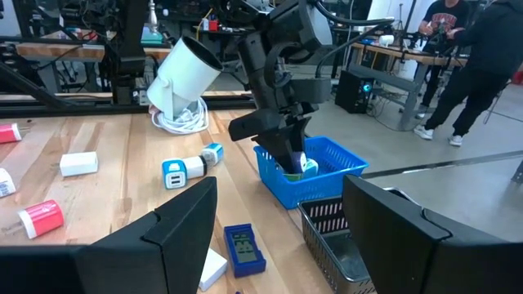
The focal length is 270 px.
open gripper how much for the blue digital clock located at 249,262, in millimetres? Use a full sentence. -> The width across the blue digital clock located at 249,262 works out to 34 mm.
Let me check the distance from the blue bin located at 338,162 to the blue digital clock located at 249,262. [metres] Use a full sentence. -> Going straight from the blue bin located at 338,162 to the blue digital clock located at 249,262 covers 0.250 m.
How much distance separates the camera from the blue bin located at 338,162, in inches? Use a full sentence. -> The estimated depth of the blue bin located at 338,162 from the camera is 18.2 in.
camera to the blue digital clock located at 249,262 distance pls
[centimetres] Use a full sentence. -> The camera is separated from the blue digital clock located at 249,262 by 28.7 cm.
